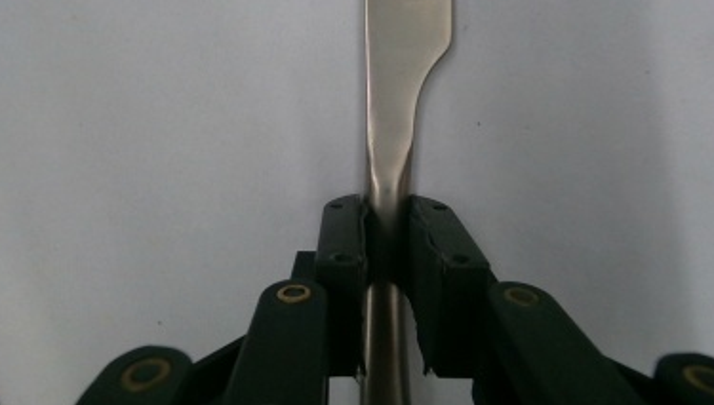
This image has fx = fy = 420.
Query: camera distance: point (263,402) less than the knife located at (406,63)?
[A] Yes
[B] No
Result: [A] Yes
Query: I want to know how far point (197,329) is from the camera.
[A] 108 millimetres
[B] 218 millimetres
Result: [A] 108 millimetres
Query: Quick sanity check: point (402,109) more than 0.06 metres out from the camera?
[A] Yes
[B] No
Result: [A] Yes
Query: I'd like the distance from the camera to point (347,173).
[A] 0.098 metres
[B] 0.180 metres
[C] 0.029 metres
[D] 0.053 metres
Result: [A] 0.098 metres
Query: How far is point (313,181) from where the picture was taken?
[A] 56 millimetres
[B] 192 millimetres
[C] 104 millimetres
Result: [C] 104 millimetres
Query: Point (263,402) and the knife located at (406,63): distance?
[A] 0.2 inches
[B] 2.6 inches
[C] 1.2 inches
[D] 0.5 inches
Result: [B] 2.6 inches
